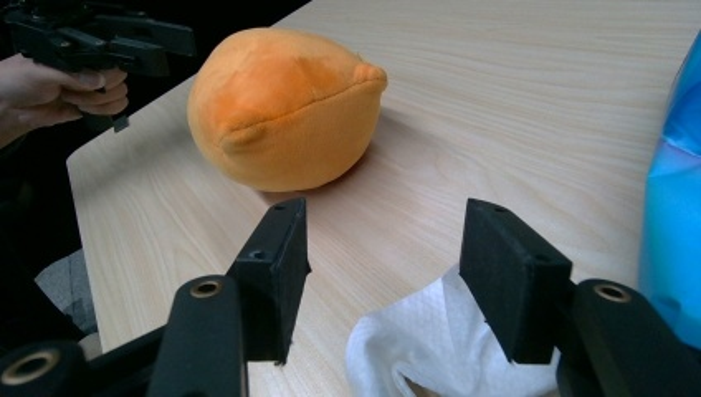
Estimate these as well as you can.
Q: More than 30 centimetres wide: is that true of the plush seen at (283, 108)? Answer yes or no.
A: no
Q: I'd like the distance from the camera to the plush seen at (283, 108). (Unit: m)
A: about 0.201 metres
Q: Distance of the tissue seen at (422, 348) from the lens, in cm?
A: about 15.8 centimetres
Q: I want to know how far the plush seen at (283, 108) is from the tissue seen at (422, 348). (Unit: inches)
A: about 5.6 inches
